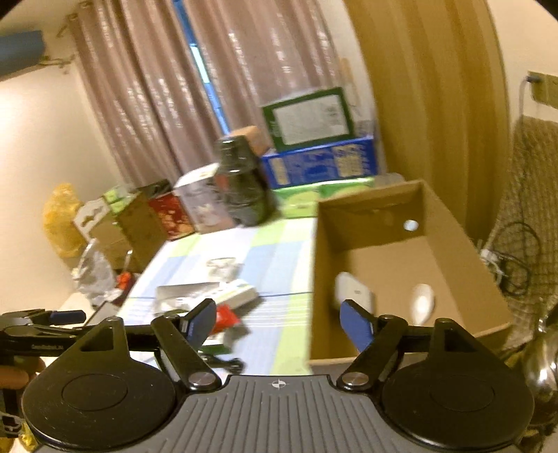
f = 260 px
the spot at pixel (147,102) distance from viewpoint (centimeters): 145.2
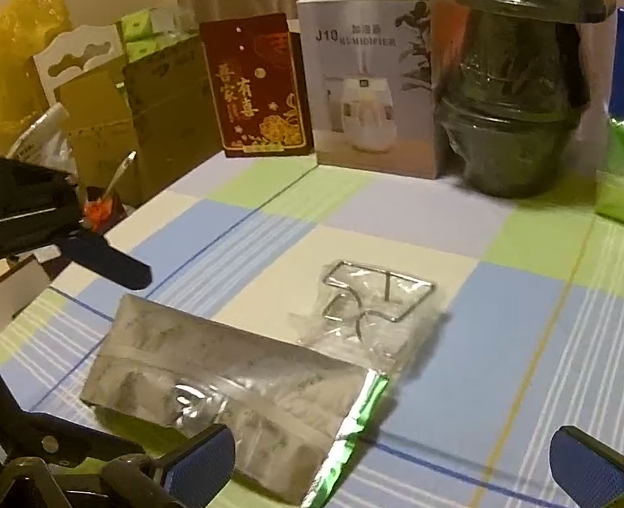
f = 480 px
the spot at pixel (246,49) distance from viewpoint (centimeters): 47.7
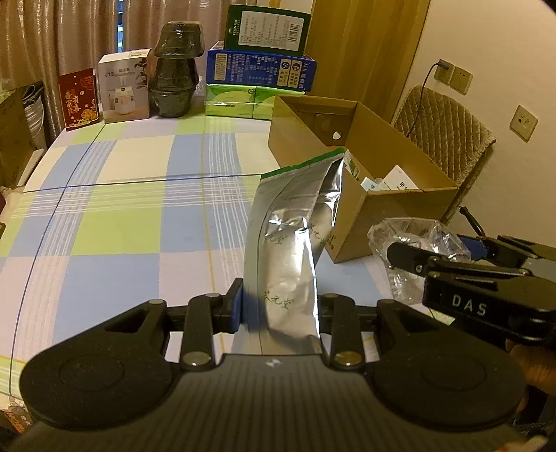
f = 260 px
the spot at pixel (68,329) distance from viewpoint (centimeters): 22.2
